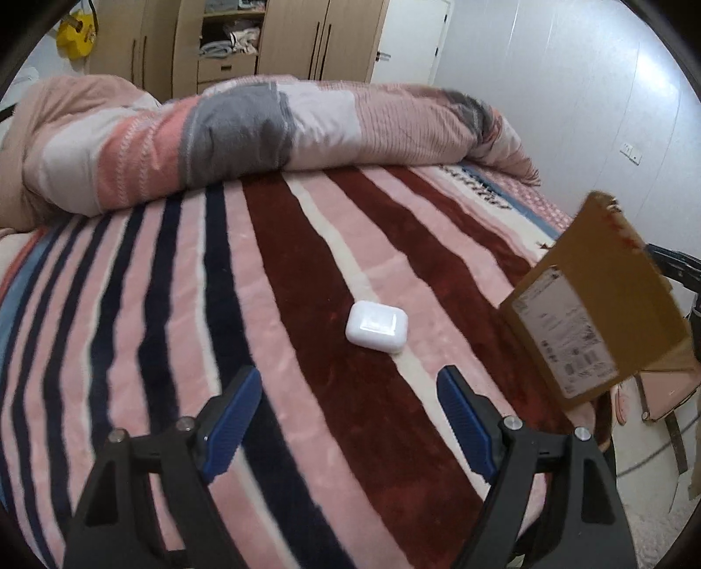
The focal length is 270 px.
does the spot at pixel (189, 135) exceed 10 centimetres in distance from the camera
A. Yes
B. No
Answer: A
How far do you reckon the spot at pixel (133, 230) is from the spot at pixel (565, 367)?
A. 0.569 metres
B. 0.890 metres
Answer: A
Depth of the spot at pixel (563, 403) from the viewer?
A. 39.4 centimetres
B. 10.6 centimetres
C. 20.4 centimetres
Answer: C
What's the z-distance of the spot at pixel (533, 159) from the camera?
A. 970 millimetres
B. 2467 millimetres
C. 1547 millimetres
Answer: C
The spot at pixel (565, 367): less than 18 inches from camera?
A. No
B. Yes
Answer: B
